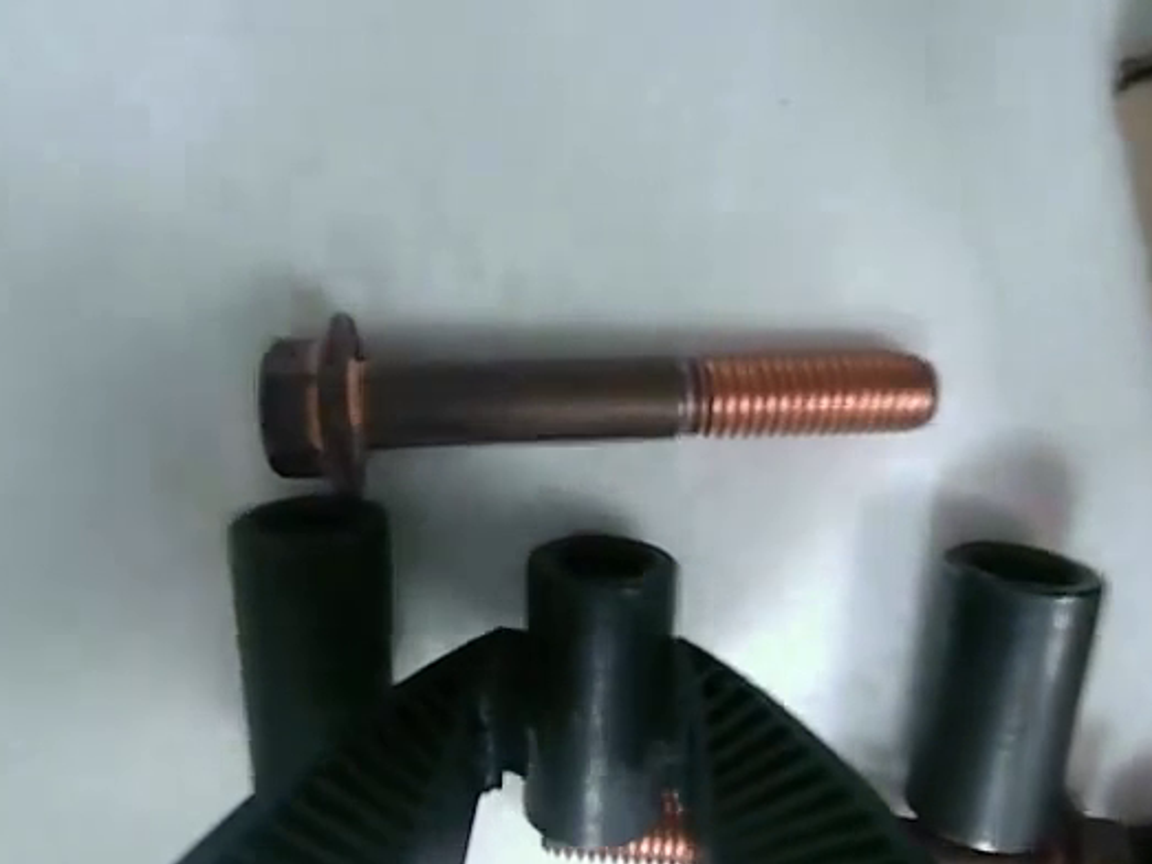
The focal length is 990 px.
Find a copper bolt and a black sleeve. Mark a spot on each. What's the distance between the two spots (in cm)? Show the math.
Copper bolt: at (595, 397), depth ≈ 13.0 cm
Black sleeve: at (600, 715), depth ≈ 12.5 cm
Offset in the image plane ≈ 4.1 cm
Depth offset = 13.0 - 12.5 = 0.5 cm
Straight-line distance = √(offset in the image plane² + depth offset²) = √(4.1² + 0.5²) = 4.1 cm
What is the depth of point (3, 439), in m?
0.141
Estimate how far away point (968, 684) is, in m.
0.143
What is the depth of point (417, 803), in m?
0.102
